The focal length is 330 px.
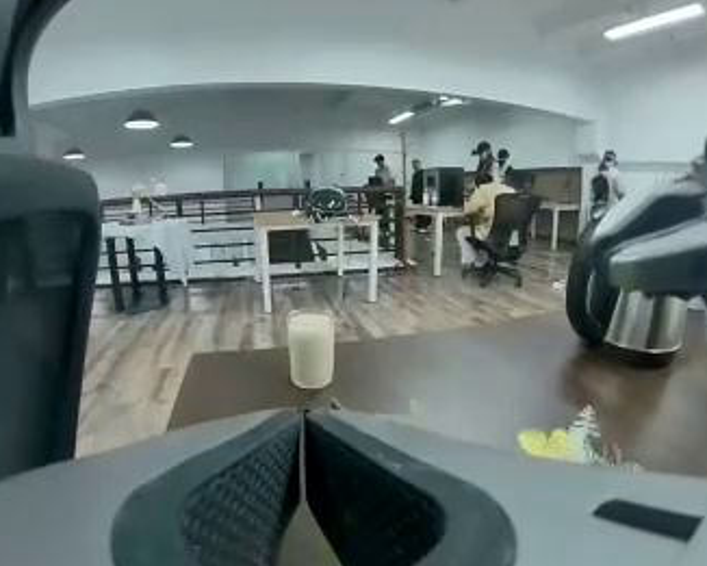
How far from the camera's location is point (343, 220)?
2451 mm

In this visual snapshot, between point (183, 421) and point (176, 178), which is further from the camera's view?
point (176, 178)

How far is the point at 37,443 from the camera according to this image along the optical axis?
0.678 ft

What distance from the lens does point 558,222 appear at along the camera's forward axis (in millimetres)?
5168

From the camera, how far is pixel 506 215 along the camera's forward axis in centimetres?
293.3

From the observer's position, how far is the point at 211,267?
3.570 metres

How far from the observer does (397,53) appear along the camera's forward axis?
316.7cm

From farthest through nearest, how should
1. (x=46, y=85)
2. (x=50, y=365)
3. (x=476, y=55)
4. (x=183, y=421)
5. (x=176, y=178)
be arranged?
(x=176, y=178)
(x=476, y=55)
(x=46, y=85)
(x=183, y=421)
(x=50, y=365)

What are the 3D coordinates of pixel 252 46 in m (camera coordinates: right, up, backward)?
(-0.938, 2.371, -2.696)

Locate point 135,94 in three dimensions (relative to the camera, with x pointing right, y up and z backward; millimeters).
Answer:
(-2163, 1924, -2551)

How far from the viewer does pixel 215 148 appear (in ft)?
14.577

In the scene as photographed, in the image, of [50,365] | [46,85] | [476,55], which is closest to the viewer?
[50,365]

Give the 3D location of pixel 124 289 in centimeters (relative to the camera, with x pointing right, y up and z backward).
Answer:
(-231.0, -10.1, -284.8)

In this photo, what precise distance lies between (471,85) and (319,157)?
244.6 centimetres

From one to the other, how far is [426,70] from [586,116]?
279.3 cm

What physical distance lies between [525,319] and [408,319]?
1.951 metres

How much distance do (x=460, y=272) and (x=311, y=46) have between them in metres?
2.926

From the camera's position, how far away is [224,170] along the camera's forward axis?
4.579 meters

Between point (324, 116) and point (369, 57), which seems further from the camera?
point (324, 116)

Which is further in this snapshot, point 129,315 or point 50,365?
point 129,315

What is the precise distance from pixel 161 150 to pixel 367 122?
3.257 meters

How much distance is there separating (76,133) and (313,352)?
5776 millimetres

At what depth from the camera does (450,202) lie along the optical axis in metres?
3.666
